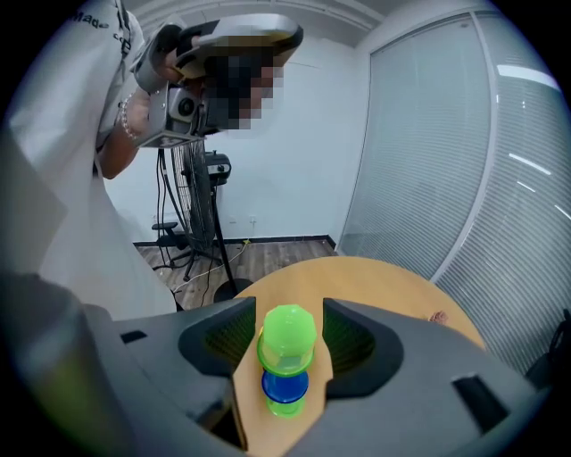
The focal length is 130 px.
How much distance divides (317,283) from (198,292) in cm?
124.9

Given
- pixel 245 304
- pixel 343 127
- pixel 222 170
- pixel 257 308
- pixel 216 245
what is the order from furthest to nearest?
pixel 216 245 > pixel 343 127 > pixel 222 170 > pixel 257 308 > pixel 245 304

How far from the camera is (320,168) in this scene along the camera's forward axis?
1.371m

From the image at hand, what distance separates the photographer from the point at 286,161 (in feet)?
4.318

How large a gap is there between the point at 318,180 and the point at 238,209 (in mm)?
987

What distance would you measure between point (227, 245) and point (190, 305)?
92.4 cm

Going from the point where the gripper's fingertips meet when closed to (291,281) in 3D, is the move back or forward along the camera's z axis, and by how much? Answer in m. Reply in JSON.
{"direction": "forward", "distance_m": 0.320}

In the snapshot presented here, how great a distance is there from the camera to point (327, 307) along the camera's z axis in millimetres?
86

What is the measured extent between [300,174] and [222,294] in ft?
4.655

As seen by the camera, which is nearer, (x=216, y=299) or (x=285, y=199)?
(x=216, y=299)

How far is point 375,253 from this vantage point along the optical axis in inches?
43.93

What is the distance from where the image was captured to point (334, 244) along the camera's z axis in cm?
183.9

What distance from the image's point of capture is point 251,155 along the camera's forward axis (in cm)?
125.6

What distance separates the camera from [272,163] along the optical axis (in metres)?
1.320

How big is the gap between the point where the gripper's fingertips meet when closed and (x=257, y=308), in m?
0.290

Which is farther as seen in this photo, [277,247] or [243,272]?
[277,247]

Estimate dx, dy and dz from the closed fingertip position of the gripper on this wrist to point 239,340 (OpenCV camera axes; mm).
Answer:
(-24, 19, -36)

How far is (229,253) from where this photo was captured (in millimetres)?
1616

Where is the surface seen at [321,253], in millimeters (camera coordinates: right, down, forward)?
(458, 309, 1744)

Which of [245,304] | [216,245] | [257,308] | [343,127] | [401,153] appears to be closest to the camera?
[245,304]

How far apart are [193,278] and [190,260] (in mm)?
199

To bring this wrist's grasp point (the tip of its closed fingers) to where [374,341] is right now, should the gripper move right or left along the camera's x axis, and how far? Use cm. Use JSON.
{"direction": "right", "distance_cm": 4.5}

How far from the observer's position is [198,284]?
1.176 metres

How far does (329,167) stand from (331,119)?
511mm

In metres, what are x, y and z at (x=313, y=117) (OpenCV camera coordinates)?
(0.263, -1.129, 1.092)

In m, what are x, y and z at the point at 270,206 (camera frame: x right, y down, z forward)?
(-0.196, -0.288, 1.580)

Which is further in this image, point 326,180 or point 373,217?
point 326,180
